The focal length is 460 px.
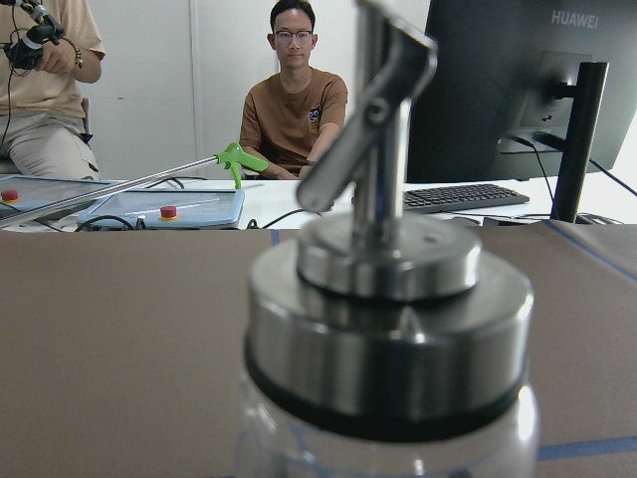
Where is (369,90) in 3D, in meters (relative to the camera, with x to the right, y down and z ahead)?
(0.020, -0.059, 0.185)

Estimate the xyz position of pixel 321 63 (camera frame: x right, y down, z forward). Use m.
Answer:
(0.011, -0.903, 2.387)

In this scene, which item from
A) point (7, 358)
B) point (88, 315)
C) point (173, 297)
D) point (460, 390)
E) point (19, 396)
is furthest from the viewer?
point (173, 297)

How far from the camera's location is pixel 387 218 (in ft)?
0.664

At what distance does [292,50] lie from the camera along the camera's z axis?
1813 millimetres

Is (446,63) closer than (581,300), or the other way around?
(581,300)

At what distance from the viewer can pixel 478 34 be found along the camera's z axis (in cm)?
67.2

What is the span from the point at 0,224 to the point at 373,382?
86.4cm

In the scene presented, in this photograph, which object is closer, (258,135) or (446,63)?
(446,63)

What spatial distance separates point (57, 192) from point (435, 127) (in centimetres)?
81.1

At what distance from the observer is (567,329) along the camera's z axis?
1.355ft

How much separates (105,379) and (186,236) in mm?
284

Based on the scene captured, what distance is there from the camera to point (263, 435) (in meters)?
0.221

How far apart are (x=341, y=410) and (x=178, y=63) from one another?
2.387 m

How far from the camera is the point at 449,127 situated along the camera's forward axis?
728 mm

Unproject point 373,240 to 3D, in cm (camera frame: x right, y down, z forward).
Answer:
(2.4, 0.1, 20.4)

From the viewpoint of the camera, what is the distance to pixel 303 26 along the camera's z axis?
5.893 ft

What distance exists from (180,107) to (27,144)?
1.038m

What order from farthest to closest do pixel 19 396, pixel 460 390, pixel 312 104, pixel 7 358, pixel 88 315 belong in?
pixel 312 104
pixel 88 315
pixel 7 358
pixel 19 396
pixel 460 390

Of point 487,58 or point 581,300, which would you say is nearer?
point 581,300

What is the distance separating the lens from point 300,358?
18.7 centimetres

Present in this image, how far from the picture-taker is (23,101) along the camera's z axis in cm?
143.6

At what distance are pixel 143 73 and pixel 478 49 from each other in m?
1.989
